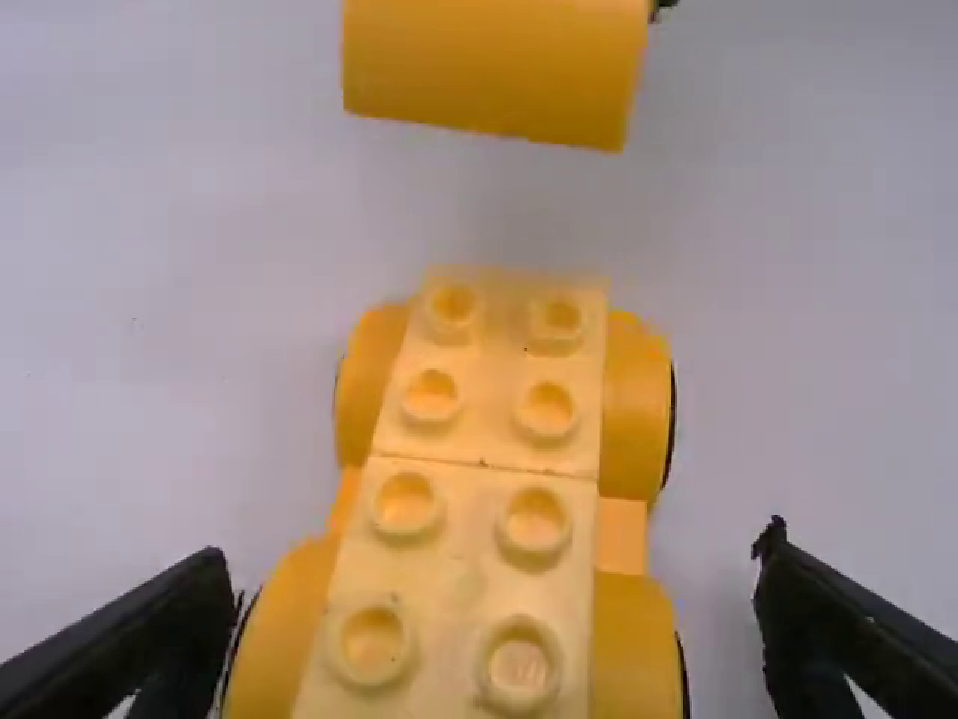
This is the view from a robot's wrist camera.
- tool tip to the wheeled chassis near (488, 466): 2.6 centimeters
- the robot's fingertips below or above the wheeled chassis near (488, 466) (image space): below
